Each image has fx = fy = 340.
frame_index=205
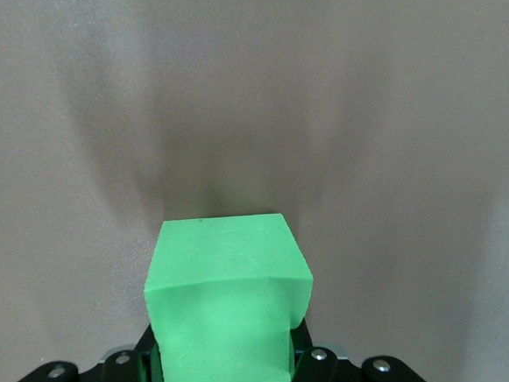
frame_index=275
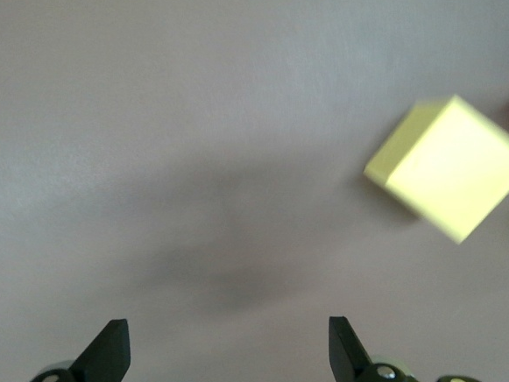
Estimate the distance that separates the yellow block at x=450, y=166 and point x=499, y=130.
Approximately 0.089 m.
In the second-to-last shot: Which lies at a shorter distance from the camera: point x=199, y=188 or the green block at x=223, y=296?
The green block at x=223, y=296.
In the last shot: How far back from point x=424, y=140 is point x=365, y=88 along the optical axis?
Approximately 0.054 m.
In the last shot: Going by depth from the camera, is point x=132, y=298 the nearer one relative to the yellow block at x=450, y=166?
No.
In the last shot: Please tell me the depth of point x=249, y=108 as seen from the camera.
Approximately 0.258 m.
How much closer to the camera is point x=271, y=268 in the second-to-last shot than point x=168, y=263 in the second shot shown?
0.161 m.
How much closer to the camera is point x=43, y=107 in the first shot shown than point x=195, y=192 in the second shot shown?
0.129 m.
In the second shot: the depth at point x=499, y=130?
Approximately 0.248 m.
